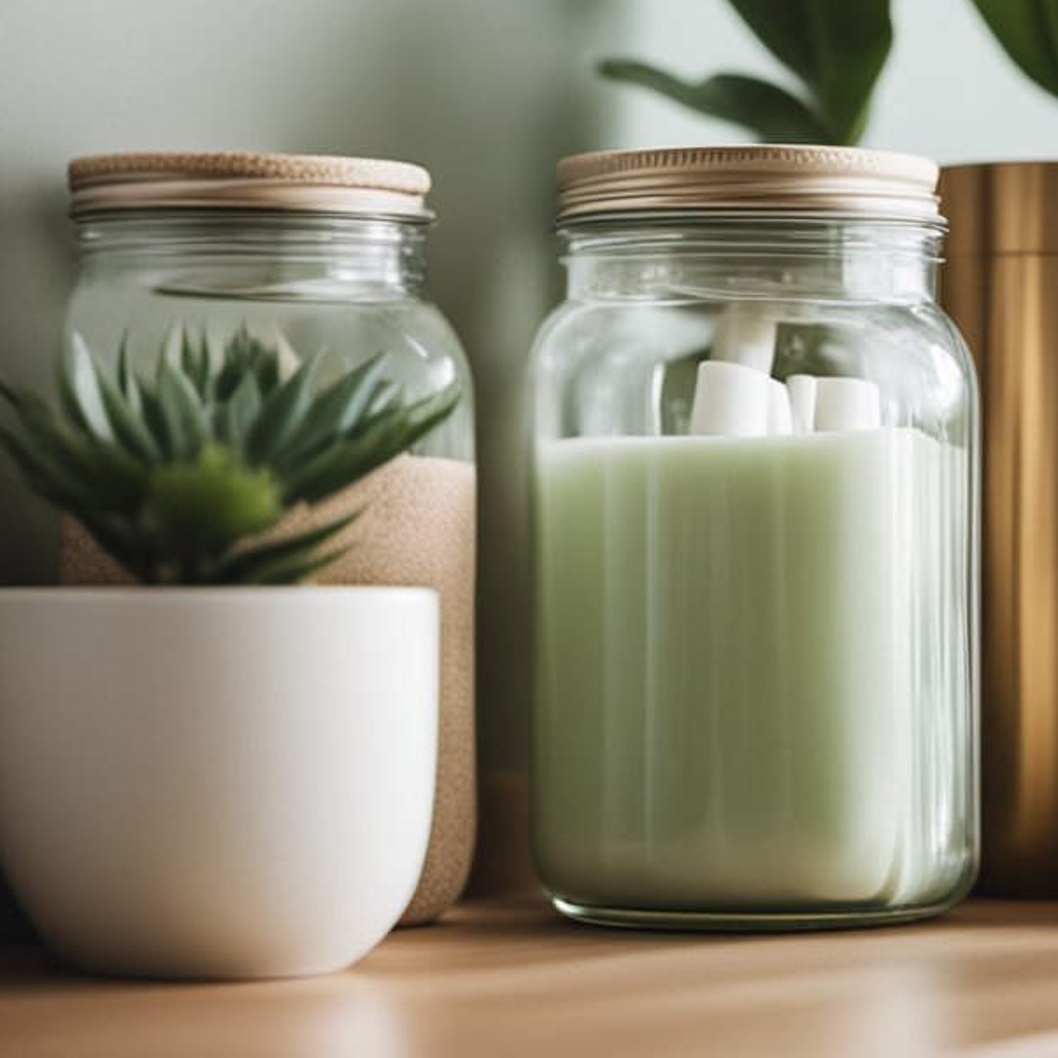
Give your best guess for how wide the glass jar filled with green liquid is. I need it in cm.
Answer:
The glass jar filled with green liquid measures 9.4 cm across.
How long is the glass jar filled with green liquid in cm?
Answer:
At its longest, the glass jar filled with green liquid measures roughly 16.8 cm.
